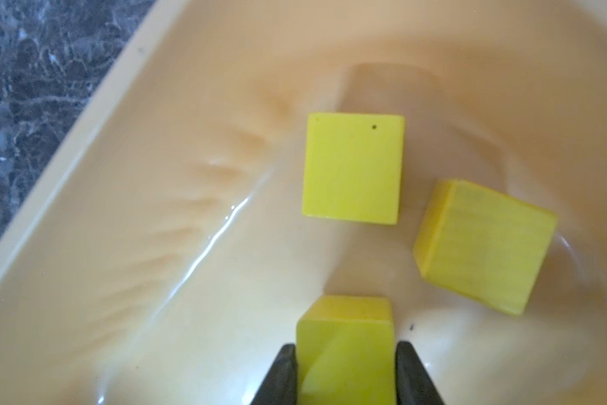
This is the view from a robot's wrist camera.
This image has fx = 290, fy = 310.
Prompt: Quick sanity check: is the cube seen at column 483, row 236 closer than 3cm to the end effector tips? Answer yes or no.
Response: No

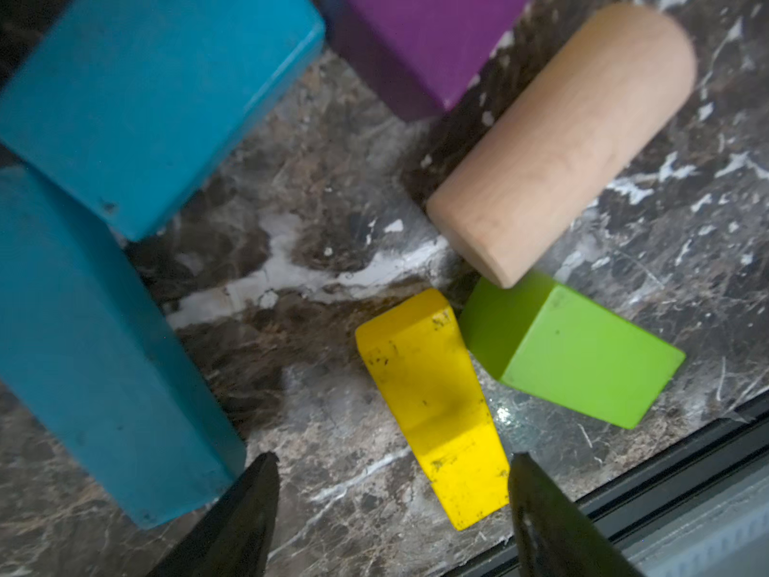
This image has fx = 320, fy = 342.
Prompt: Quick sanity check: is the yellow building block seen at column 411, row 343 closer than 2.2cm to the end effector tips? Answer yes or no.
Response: No

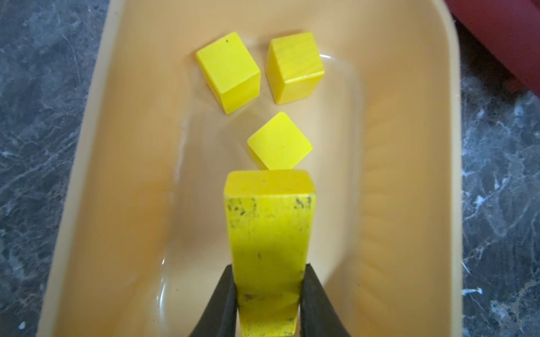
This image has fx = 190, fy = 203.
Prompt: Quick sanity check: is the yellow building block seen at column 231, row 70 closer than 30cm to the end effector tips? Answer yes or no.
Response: Yes

